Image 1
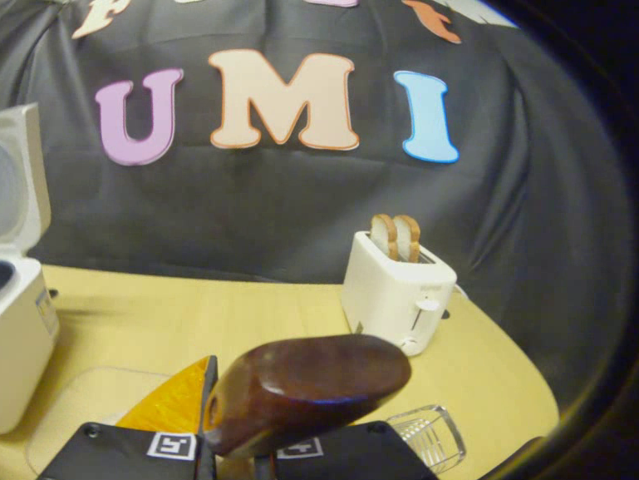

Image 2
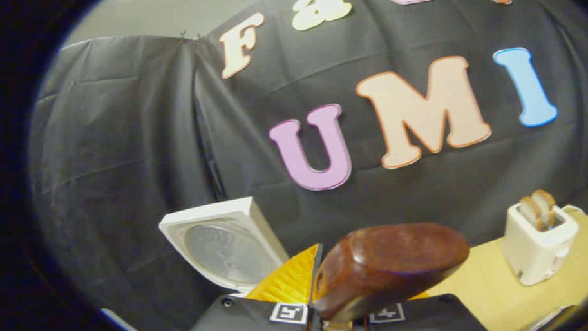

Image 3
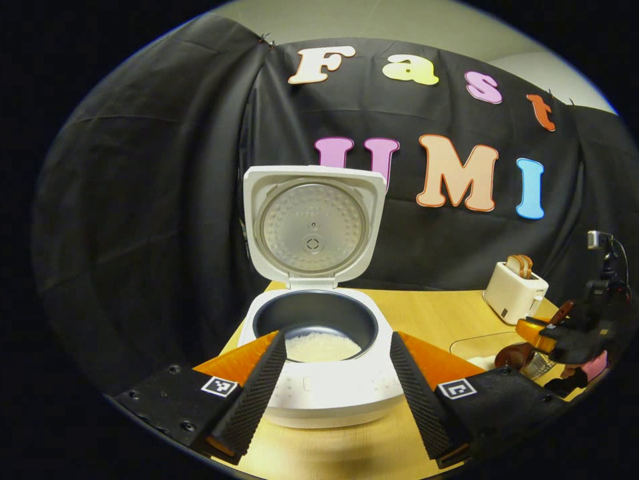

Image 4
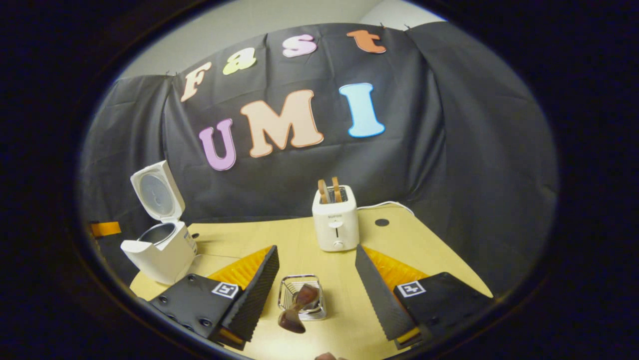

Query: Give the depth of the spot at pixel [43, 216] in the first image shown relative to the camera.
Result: 20.5 centimeters
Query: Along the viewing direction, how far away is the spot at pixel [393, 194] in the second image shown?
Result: 57.4 centimeters
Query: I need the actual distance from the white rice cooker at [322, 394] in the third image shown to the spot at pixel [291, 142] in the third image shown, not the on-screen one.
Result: 83.0 centimeters
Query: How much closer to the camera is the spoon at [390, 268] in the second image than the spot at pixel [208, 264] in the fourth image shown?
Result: 36.9 centimeters
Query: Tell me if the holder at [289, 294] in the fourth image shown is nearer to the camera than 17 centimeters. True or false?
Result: false
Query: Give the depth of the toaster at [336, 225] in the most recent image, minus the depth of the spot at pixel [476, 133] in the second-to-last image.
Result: -13.1 centimeters
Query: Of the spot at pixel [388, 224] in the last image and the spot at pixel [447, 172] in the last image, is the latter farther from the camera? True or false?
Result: true
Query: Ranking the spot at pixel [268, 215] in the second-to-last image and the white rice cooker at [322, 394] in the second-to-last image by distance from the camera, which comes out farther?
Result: the spot at pixel [268, 215] in the second-to-last image
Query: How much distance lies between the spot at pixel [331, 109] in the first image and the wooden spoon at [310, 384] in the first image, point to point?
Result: 68.5 centimeters
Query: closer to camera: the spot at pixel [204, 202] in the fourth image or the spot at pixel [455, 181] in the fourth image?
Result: the spot at pixel [455, 181] in the fourth image
